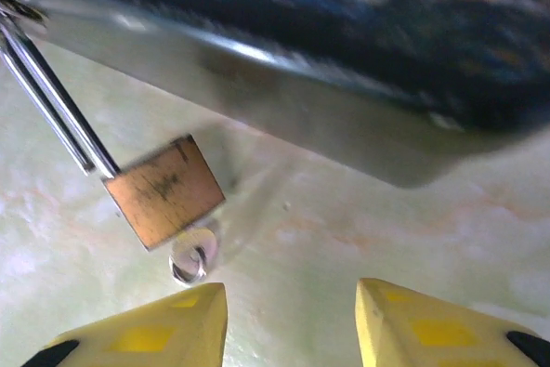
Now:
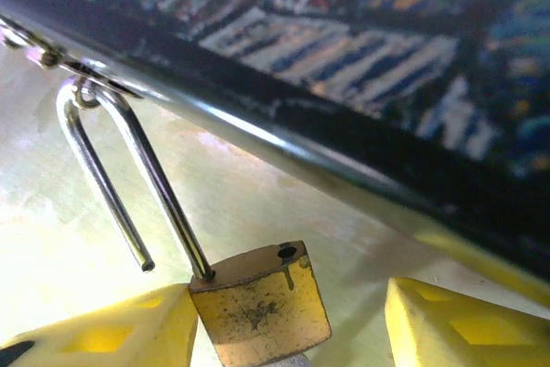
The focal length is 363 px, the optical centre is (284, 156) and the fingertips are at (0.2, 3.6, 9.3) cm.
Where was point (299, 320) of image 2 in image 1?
[198, 186]
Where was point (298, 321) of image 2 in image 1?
[197, 187]
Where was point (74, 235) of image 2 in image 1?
[21, 172]
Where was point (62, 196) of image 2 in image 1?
[5, 140]
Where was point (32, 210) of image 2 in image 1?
out of view
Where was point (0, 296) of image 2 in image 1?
out of view
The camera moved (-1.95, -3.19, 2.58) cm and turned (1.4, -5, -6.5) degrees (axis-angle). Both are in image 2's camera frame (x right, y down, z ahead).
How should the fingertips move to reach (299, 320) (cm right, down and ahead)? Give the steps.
Match in image 1: (198, 186)
Lens distortion: small
Corrected for the turn = (198, 186) rotated by (-1.4, 5, 6.5) degrees = (227, 186)
Disparity in y = 186 − 320 = -134 px
Pixels from centre = 186 − 156 = 30 px
Depth = (focal length × move down − pixels from centre × move ahead) / disparity = (363 × (-3.19) − 30 × 2.58) / (-134) = (-1157.97 − 77.4) / (-134) = -1235.37 / (-134) = 9.2 cm
Right of the camera = (x − centre x) × depth / focal length = (299 − 284) × 9.2 / 363 = 0.4 cm
Down from the camera = (y − centre y) × depth / focal length = (320 − 156) × 9.2 / 363 = 4.2 cm
Offset = (right, down, depth) − fingertips = (0.4, 4.2, 9.2) − (0.2, 3.6, 9.3) = (0.2, 0.6, -0.1) cm
Would the fingertips close on that exact spot? yes
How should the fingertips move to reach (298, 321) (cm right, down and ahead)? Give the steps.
Match in image 1: (197, 187)
Lens distortion: small
Corrected for the turn = (197, 187) rotated by (-1.4, 5, 6.5) degrees = (226, 187)
Disparity in y = 187 − 321 = -134 px
Pixels from centre = 187 − 156 = 31 px
Depth = (focal length × move down − pixels from centre × move ahead) / disparity = (363 × (-3.19) − 31 × 2.58) / (-134) = (-1157.97 − 79.98) / (-134) = -1237.95 / (-134) = 9.2 cm
Right of the camera = (x − centre x) × depth / focal length = (298 − 284) × 9.2 / 363 = 0.4 cm
Down from the camera = (y − centre y) × depth / focal length = (321 − 156) × 9.2 / 363 = 4.2 cm
Offset = (right, down, depth) − fingertips = (0.4, 4.2, 9.2) − (0.2, 3.6, 9.3) = (0.2, 0.6, -0.1) cm
Would the fingertips close on that exact spot? yes
